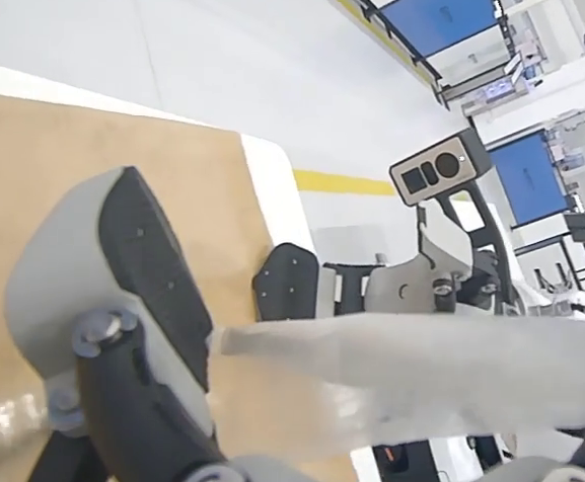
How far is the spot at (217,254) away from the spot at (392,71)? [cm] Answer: ~453.2 cm
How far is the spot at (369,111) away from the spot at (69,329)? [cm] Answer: ~345.4 cm
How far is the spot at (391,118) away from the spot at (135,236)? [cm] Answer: ~392.0 cm
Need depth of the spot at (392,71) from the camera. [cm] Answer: ~439.1 cm
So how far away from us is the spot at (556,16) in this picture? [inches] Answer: ~204.0 in
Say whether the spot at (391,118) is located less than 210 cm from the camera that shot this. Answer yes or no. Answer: No
